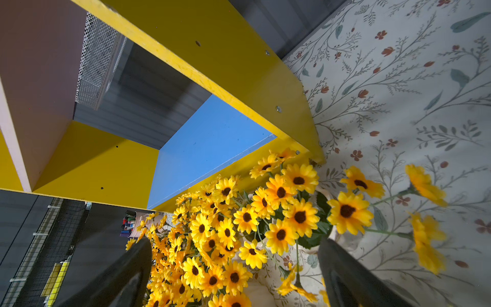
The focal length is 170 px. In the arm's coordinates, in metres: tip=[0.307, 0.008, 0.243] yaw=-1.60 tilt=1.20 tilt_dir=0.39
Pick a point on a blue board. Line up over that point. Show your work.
Blue board: at (212, 149)
Where the gripper would land: (365, 259)
Error right in the image ≈ -0.171 m
Error up in the image ≈ 0.178 m
Image right, in the arm's axes = (cos(yaw), sin(yaw)) = (cos(-1.60), sin(-1.60)) = (-0.029, -1.000)
Image up, in the arm's axes = (-sin(yaw), cos(yaw)) = (1.000, -0.029)
Move = error right × image right + error up × image up = -0.171 × (-0.029, -1.000) + 0.178 × (1.000, -0.029) = (0.183, 0.166) m
New position = tip + move = (0.307, 0.008) + (0.183, 0.166) = (0.490, 0.174) m
Length of the move = √(0.183² + 0.166²) = 0.247 m
Lined up to begin with (within 0.02 m)? 0.247 ≥ 0.02, so no
